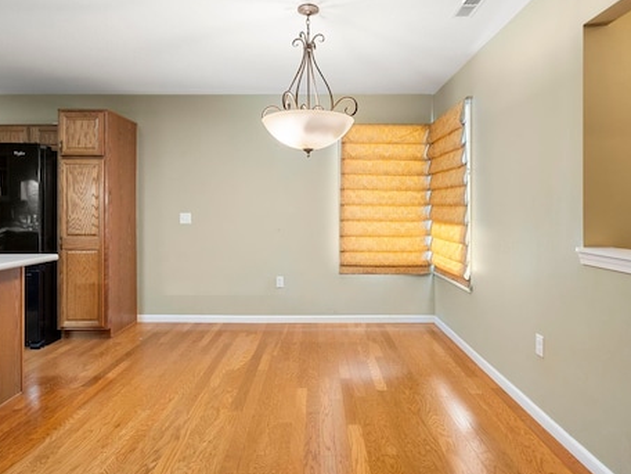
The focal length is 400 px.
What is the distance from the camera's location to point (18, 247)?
355 cm

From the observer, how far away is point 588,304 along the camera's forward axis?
189cm

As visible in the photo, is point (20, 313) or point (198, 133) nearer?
point (20, 313)

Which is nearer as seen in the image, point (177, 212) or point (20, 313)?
point (20, 313)

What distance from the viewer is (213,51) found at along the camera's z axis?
302cm

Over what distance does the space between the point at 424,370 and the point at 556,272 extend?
50.4 inches

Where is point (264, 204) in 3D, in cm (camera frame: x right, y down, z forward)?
(-53, -35, 421)

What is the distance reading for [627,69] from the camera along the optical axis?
1.83 m

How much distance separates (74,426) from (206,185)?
8.28 ft

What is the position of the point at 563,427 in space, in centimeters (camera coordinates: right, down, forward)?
(124, 94, 208)

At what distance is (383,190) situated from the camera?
4.15m

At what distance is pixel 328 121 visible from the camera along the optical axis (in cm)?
207

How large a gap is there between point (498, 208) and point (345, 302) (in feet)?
6.47

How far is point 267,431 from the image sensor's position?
219 cm

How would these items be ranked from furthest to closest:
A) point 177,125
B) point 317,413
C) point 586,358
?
point 177,125 > point 317,413 > point 586,358

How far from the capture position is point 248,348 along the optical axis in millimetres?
3497

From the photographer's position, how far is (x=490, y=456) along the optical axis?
198cm

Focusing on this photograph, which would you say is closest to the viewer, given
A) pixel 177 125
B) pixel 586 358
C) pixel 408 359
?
pixel 586 358

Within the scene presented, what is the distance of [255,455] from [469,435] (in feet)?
3.61

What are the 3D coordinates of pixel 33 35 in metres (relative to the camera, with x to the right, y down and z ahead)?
(-1.97, -1.42, 2.72)

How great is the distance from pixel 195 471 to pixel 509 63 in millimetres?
2872

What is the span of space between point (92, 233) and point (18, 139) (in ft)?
4.73
